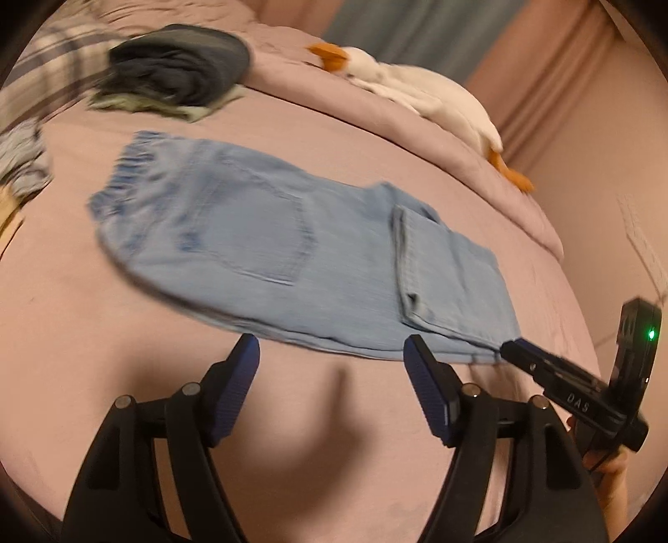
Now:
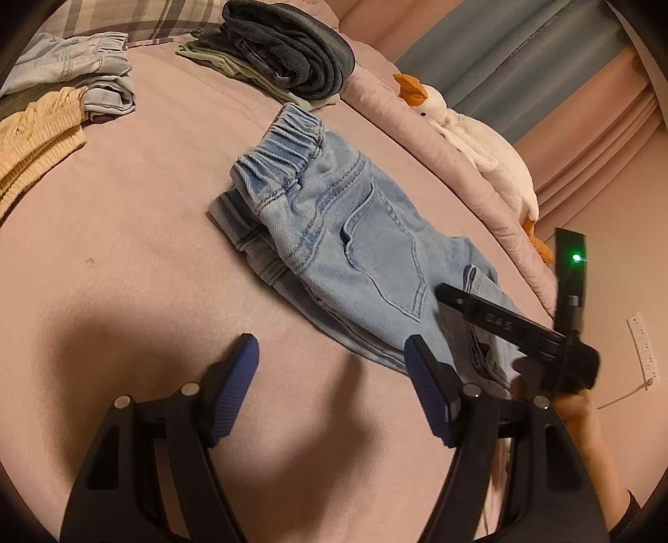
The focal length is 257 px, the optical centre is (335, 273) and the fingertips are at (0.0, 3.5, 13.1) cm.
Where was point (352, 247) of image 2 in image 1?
[197, 233]
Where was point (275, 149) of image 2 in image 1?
[114, 179]
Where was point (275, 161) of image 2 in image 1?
[113, 189]
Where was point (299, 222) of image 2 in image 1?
[131, 230]
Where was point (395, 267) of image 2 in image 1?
[264, 235]
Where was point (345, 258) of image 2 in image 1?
[178, 245]
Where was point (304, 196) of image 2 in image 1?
[138, 206]
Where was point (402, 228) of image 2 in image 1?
[282, 194]
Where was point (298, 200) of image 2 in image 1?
[133, 212]
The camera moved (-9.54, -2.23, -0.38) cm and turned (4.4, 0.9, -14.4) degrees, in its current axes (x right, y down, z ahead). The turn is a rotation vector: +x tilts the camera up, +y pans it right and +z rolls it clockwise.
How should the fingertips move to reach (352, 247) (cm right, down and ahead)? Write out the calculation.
Match in image 1: (197, 233)
Lens distortion: too large to triangulate
Depth ~ 15.9 cm
Right of the camera = (x - centre x) * depth / focal length = (352 - 335) * 15.9 / 257 = 1.1 cm
Down from the camera = (y - centre y) * depth / focal length = (247 - 273) * 15.9 / 257 = -1.6 cm
From the fingertips = (right, down, depth) - fingertips = (1.1, -1.6, 15.9) - (0.0, 3.5, 13.1) = (1.1, -5.1, 2.8) cm
Between the fingers? no
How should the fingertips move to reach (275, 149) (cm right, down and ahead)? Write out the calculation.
Match in image 1: (114, 179)
Lens distortion: too large to triangulate
Depth ~ 12.3 cm
Right of the camera ~ -3.2 cm
Down from the camera ~ -6.6 cm
From the fingertips = (right, down, depth) - fingertips = (-3.2, -6.6, 12.3) - (0.0, 3.5, 13.1) = (-3.2, -10.1, -0.8) cm
Between the fingers? no
